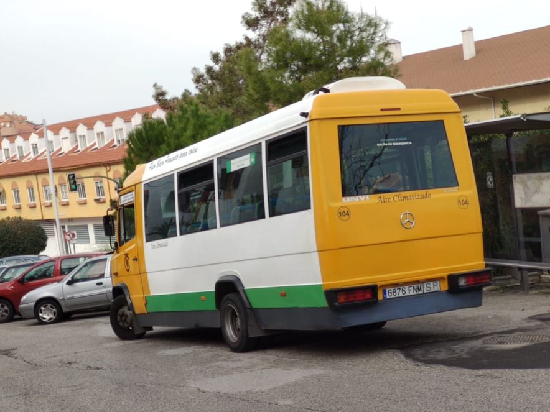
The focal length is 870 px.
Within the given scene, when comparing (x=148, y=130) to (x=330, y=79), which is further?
(x=148, y=130)

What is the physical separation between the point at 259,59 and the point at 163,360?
16.1 m

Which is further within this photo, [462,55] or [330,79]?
[462,55]

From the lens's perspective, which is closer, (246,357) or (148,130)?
(246,357)

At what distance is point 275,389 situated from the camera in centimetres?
811

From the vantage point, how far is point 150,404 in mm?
8103

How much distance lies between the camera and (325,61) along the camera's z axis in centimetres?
2249

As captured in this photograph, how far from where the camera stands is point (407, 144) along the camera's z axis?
9.40m

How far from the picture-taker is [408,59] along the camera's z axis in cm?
4649

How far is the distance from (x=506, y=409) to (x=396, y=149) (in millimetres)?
3739

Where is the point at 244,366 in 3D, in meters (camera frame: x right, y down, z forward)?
(-0.34, 1.80, 9.81)

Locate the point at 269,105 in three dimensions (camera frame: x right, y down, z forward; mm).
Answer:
(-160, -2726, 23822)

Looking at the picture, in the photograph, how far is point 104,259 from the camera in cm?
2135

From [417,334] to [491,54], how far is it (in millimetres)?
31444

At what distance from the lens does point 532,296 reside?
44.3ft

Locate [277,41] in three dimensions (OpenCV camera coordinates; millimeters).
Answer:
(73, -4230, 22533)

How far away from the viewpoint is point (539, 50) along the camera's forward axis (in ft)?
119

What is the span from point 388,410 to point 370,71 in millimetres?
17023

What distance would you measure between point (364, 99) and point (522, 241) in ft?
20.2

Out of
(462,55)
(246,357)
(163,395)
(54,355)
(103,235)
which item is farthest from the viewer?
(103,235)

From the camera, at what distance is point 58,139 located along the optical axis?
233 ft

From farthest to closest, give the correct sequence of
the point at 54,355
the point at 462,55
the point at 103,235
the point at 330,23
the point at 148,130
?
the point at 103,235
the point at 462,55
the point at 148,130
the point at 330,23
the point at 54,355

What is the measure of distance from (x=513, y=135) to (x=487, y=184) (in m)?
1.17
